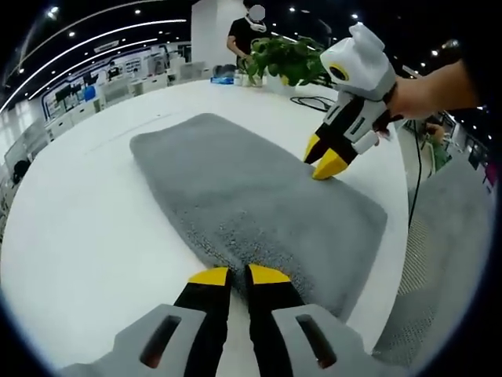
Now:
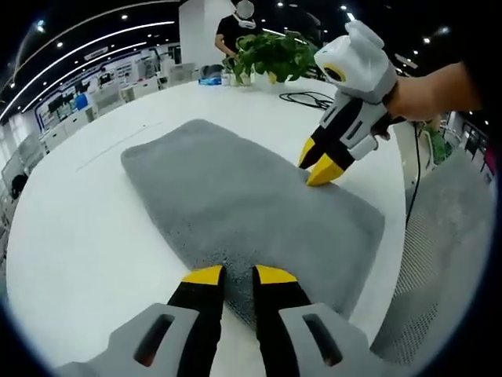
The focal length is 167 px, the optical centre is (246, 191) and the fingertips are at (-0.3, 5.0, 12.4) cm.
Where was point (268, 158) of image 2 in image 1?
[275, 152]
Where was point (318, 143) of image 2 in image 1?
[323, 139]
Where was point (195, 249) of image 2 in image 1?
[202, 229]
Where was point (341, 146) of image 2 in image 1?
[345, 141]
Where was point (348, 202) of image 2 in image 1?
[352, 197]
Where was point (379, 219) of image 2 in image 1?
[382, 216]
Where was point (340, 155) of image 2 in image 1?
[344, 150]
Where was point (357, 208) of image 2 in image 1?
[360, 203]
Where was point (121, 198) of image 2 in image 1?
[129, 181]
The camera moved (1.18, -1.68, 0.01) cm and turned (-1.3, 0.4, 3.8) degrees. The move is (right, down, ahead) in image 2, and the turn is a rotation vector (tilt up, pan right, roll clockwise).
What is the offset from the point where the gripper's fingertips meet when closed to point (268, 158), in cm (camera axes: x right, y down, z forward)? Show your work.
Same point in image 1: (275, 152)
Lens distortion: small
With the camera's turn undone = (275, 152) rotated by (1.3, -0.4, -3.8) degrees = (271, 146)
Disparity in y = 146 - 158 = -12 px
Pixels from centre = 146 - 191 = -45 px
Depth = (focal length · move down - pixels from centre · move ahead) / disparity = (167 · (-1.68) - (-45) · 0.01) / (-12) = (-280.56 - (-0.45)) / (-12) = -280.11 / (-12) = 23.3 cm
Right of the camera ≈ 3.1 cm
Down from the camera ≈ -4.8 cm
Offset = (right, down, depth) - fingertips = (3.1, -4.8, 23.3) - (-0.3, 5.0, 12.4) = (3.4, -9.8, 10.9) cm
Is that point where the fingertips would close? no
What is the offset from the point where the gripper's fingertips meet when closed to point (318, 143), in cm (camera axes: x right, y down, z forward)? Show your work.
Same point in image 1: (323, 139)
Lens distortion: too large to triangulate
Depth ≈ 19.9 cm
Right of the camera ≈ 9.5 cm
Down from the camera ≈ -6.4 cm
Offset = (right, down, depth) - fingertips = (9.5, -6.4, 19.9) - (-0.3, 5.0, 12.4) = (9.8, -11.4, 7.5) cm
Is that point where the fingertips would close? no
